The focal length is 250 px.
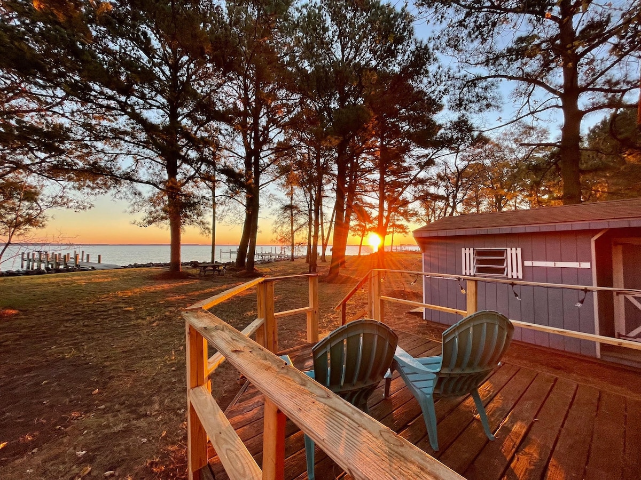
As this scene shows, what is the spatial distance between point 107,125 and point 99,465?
11.1m

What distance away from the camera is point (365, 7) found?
10.5 m

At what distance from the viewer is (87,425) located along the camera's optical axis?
113 inches

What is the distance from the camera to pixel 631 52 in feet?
17.9

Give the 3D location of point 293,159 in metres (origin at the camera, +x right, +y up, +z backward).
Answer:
(-1.48, 4.40, -13.82)

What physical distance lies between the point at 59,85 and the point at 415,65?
12.9 metres

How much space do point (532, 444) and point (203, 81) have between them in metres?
15.2

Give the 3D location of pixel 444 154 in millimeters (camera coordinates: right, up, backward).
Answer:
(6567, 4533, -13359)

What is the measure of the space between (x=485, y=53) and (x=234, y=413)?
1144 cm

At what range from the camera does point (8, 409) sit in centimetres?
314

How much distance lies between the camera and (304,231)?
23922 millimetres

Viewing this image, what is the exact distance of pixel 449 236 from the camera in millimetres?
6402

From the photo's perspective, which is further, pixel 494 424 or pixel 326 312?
pixel 326 312

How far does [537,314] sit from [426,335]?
6.96 ft

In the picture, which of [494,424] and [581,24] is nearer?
[494,424]

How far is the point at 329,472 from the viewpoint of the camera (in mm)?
1788

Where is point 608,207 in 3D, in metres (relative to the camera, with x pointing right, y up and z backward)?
(5.30, 0.60, -4.65)

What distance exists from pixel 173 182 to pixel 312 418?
13.0m

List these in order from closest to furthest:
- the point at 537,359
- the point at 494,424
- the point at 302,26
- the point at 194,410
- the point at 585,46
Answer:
the point at 194,410 → the point at 494,424 → the point at 537,359 → the point at 585,46 → the point at 302,26

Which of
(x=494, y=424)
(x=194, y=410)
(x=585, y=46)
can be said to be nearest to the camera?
(x=194, y=410)

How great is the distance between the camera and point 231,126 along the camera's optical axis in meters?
11.9

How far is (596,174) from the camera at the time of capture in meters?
12.2

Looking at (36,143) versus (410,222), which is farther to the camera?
(410,222)
